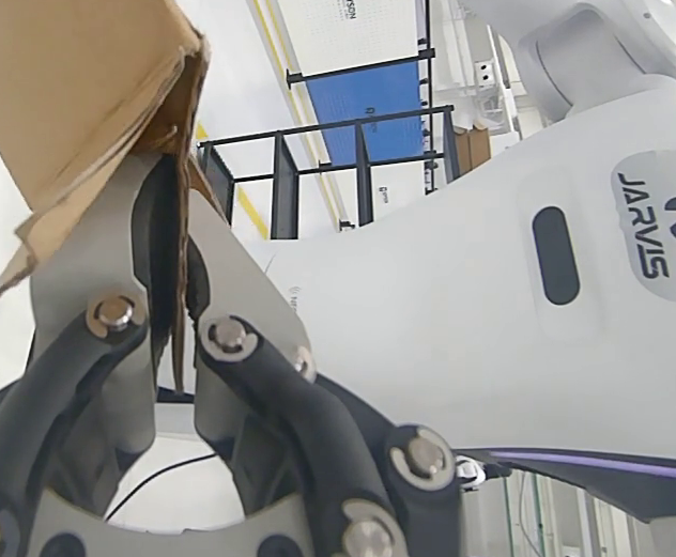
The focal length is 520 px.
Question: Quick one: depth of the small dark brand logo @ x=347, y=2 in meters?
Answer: 3.40

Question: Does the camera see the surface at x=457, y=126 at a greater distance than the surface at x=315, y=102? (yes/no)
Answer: No.

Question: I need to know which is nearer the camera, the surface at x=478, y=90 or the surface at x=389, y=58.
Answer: surface at x=389, y=58

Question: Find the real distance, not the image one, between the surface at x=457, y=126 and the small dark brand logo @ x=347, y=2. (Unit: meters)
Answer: 1.84

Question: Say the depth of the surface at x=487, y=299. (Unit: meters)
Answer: 0.42

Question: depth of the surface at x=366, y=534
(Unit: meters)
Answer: 0.07

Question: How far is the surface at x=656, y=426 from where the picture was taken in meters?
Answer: 0.36

